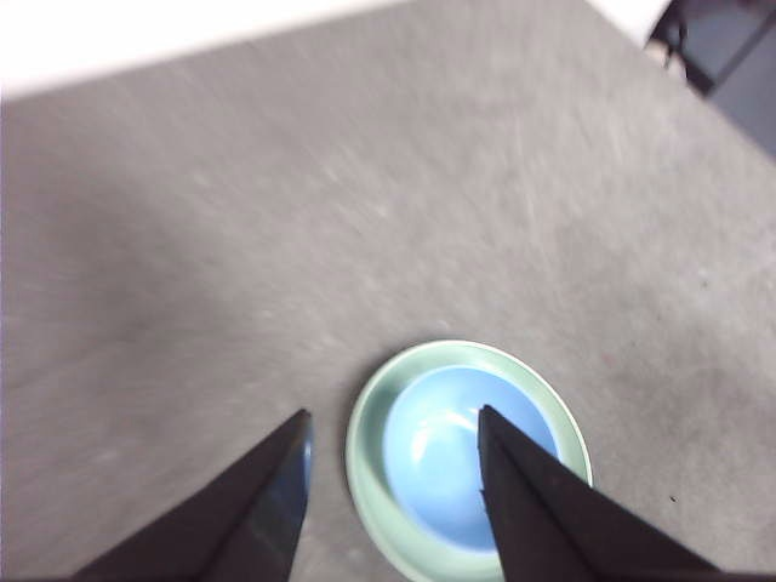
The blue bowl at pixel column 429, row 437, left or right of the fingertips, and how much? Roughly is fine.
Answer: To line the gripper up with the blue bowl at pixel column 429, row 437, it needs to move 3 cm right.
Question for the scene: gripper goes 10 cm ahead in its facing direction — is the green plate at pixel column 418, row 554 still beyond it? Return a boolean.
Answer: true
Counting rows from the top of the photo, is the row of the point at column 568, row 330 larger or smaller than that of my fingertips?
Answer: The row number is smaller for the point at column 568, row 330.
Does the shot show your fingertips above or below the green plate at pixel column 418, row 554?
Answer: The fingertips appear above the green plate at pixel column 418, row 554 in the shot.
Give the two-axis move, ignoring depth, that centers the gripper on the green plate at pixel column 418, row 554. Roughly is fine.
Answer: You point straight at the green plate at pixel column 418, row 554 after moving 2 cm right and 25 cm down.
